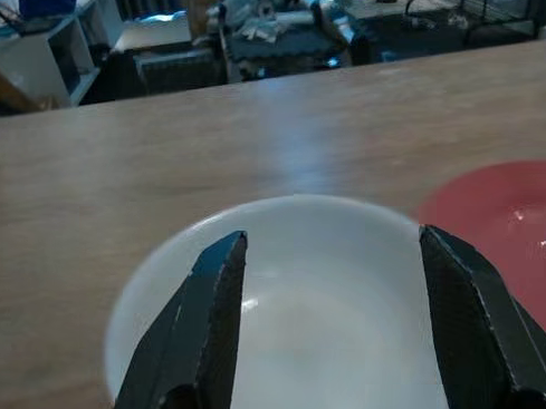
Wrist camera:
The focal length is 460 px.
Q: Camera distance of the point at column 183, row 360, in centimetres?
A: 7.2
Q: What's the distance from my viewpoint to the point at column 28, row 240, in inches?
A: 13.4
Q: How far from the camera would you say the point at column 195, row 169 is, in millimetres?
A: 401
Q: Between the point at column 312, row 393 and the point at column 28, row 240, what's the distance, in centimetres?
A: 24.1
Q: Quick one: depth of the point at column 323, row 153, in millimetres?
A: 401
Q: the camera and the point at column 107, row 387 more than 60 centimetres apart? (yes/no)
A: no
